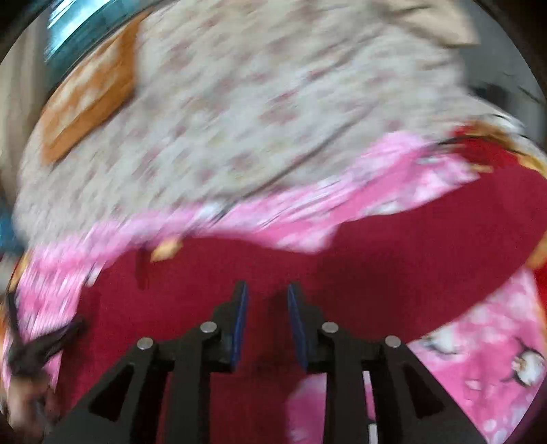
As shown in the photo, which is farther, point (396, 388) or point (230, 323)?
point (230, 323)

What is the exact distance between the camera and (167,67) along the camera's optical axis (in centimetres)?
25.9

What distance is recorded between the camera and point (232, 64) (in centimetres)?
26.6

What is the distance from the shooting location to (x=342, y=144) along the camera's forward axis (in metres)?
0.281

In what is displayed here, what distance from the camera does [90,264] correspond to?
0.348 m

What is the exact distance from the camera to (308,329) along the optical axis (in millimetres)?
82

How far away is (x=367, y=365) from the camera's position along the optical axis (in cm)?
6.5

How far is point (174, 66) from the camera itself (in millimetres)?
260

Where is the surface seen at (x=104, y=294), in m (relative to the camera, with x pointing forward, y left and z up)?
(0.279, 0.285, -0.109)

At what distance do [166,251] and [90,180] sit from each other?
288mm

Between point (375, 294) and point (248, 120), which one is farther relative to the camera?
point (248, 120)

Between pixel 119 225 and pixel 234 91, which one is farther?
pixel 119 225

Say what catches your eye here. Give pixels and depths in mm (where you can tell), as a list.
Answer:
- shirt [376, 273]: 166 mm
- orange checked cushion [92, 99]

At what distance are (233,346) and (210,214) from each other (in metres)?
0.255

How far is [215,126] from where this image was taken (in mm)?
308

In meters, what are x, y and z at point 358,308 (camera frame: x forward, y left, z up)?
(0.157, -0.080, -0.064)

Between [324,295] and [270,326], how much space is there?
0.056m

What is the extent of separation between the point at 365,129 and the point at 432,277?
0.243 meters
